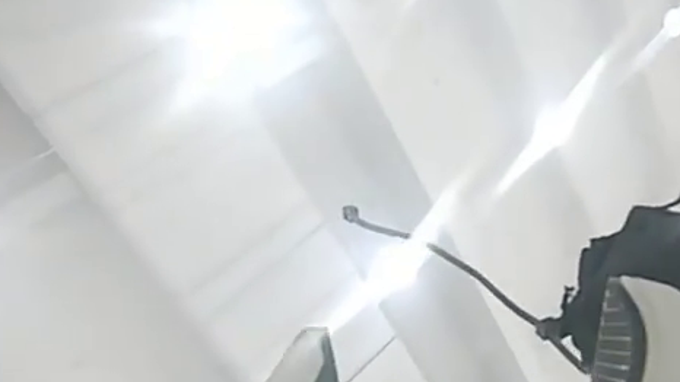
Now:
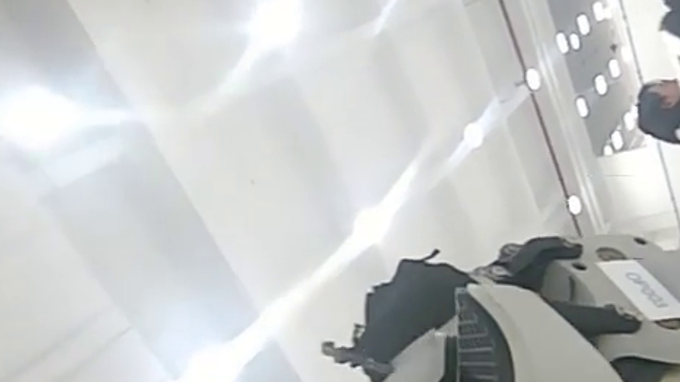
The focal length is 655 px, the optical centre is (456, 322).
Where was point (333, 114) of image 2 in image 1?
[522, 6]
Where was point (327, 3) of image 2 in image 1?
out of view
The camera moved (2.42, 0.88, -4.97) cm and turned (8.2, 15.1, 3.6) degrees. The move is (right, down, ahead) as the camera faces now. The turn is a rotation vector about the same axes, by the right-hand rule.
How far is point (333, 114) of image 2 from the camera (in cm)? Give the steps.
Match in image 1: (522, 6)
Lens distortion: small
Corrected for the turn = (522, 6) rotated by (-8.2, -15.1, -3.6) degrees = (333, 114)
Parallax in x = 333 - 333 = 0 px, too small to triangulate
Estimated depth ≈ 619.9 cm
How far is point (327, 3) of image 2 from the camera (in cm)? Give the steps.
Match in image 1: out of view, so can't triangulate
Estimated depth ≈ 625.8 cm
